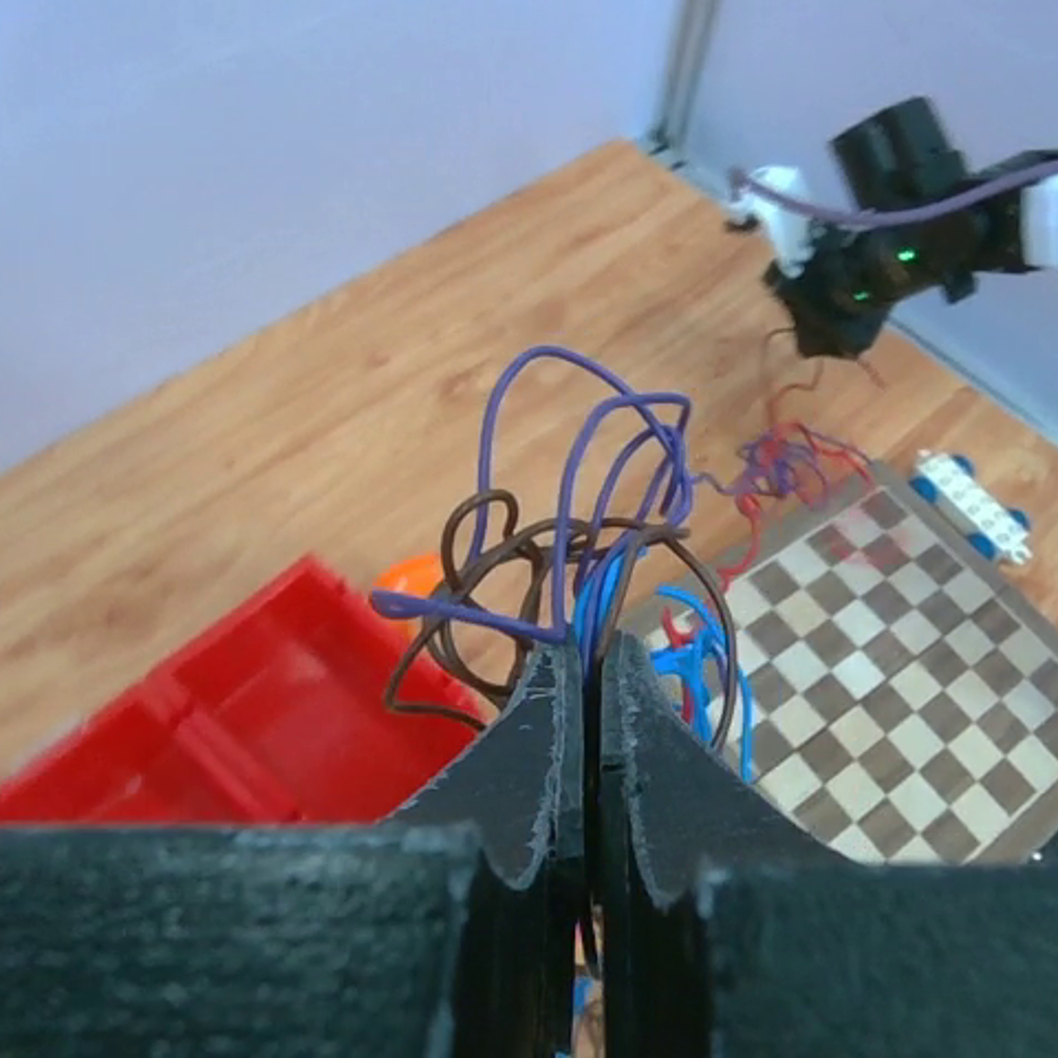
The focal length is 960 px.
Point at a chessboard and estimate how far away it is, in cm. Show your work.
Location: (944, 728)
Endpoints: (759, 561), (1041, 843)
Apparent size = √((1041 − 759)² + (843 − 561)²) = 399 px
Real size ≈ 26.7 cm
Distance from the camera = focal length × real size ÷ apparent size = 960 × 26.7 ÷ 399 = 64.2 cm
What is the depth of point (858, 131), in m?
0.627
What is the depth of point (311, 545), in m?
0.690
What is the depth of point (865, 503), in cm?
75.7
